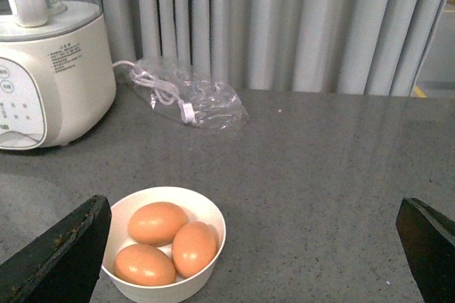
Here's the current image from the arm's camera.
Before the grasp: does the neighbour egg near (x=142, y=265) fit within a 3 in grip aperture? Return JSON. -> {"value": true}
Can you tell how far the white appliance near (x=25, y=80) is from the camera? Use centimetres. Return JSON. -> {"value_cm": 42.2}
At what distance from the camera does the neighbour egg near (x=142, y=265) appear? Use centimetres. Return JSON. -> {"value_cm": 29.8}
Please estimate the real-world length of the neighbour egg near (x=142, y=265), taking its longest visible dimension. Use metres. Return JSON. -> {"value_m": 0.051}
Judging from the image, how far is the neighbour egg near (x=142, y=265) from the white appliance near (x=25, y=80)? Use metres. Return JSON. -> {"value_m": 0.270}
